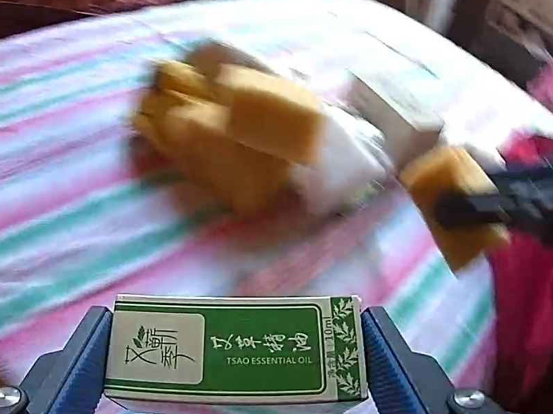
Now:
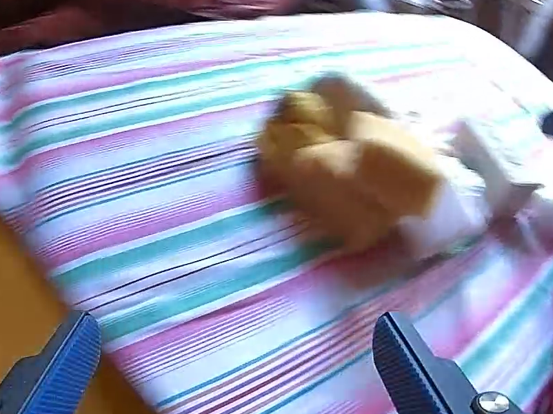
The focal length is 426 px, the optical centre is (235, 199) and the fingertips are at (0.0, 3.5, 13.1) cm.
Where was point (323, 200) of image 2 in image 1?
[204, 165]
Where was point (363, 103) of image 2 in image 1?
[237, 61]
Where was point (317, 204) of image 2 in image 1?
[199, 172]
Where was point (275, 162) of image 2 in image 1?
[152, 136]
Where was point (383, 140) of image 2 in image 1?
[258, 89]
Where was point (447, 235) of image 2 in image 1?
[345, 184]
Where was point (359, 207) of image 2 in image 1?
[243, 166]
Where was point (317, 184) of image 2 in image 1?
[196, 149]
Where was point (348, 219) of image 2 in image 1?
[232, 180]
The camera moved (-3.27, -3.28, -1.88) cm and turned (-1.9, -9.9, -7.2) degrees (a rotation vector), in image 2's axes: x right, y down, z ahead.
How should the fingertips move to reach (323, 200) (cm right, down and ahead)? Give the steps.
In image 1: (204, 165)
Lens distortion: small
With the camera's turn undone = (204, 165) rotated by (1.9, 9.9, 7.2) degrees = (283, 152)
Parallax in y = 152 - 200 = -48 px
Pixels from centre = 152 - 199 = -47 px
Depth = (focal length * move down - pixels from centre * move ahead) / parallax = (426 * (-3.28) - (-47) * (-1.88)) / (-48) = (-1397.28 - 88.36) / (-48) = -1485.64 / (-48) = 31.0 cm
Right of the camera = (x - centre x) * depth / focal length = (323 - 235) * 31.0 / 426 = 6.4 cm
Down from the camera = (y - centre y) * depth / focal length = (200 - 199) * 31.0 / 426 = 0.1 cm
From the fingertips = (right, down, depth) - fingertips = (6.4, 0.1, 31.0) - (0.0, 3.5, 13.1) = (6.4, -3.4, 17.9) cm
Would the fingertips close on that exact spot? no
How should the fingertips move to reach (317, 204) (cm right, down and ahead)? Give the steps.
In image 1: (199, 172)
Lens distortion: small
With the camera's turn undone = (199, 172) rotated by (1.9, 9.9, 7.2) degrees = (277, 158)
Parallax in y = 158 - 204 = -46 px
Pixels from centre = 158 - 199 = -41 px
Depth = (focal length * move down - pixels from centre * move ahead) / parallax = (426 * (-3.28) - (-41) * (-1.88)) / (-46) = (-1397.28 - 77.08) / (-46) = -1474.36 / (-46) = 32.1 cm
Right of the camera = (x - centre x) * depth / focal length = (317 - 235) * 32.1 / 426 = 6.2 cm
Down from the camera = (y - centre y) * depth / focal length = (204 - 199) * 32.1 / 426 = 0.4 cm
From the fingertips = (right, down, depth) - fingertips = (6.2, 0.4, 32.1) - (0.0, 3.5, 13.1) = (6.2, -3.1, 19.0) cm
Would the fingertips close on that exact spot? no
